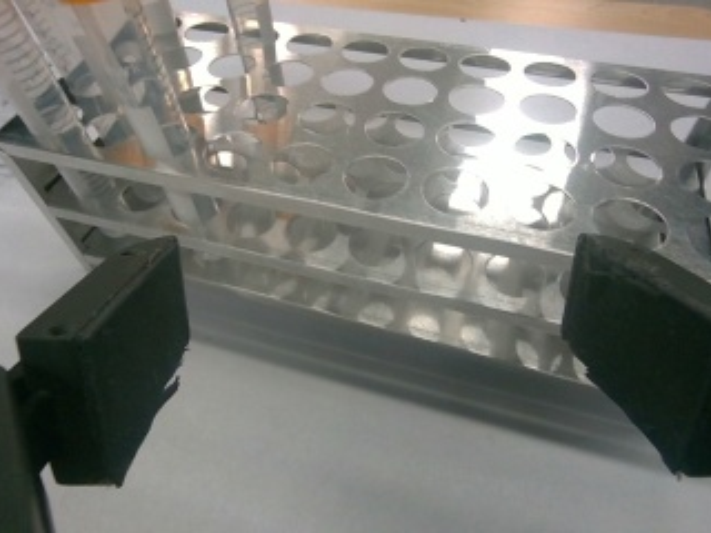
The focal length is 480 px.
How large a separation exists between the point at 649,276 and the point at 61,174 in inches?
7.19

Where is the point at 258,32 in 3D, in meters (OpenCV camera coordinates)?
(-0.039, -0.094, 0.191)

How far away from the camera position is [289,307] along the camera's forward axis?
0.618ft

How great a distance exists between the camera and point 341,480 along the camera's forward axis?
0.160 m

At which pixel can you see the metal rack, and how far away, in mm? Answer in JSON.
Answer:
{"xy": [494, 189], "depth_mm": 139}

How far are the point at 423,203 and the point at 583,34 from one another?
0.287 meters

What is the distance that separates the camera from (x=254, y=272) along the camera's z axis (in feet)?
0.594

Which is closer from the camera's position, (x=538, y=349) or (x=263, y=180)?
(x=263, y=180)

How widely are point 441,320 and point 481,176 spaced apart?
0.173 feet

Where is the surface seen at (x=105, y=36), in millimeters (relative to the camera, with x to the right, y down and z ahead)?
(-68, -63, 129)

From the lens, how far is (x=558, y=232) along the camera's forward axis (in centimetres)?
12.8

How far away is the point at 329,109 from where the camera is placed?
0.163 metres

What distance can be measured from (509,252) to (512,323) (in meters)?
0.031

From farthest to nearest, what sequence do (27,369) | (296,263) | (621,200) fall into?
(296,263) → (621,200) → (27,369)

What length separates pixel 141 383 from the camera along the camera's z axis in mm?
79

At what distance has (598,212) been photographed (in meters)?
0.134

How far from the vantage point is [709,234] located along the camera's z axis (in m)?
0.127

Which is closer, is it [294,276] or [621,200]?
[621,200]
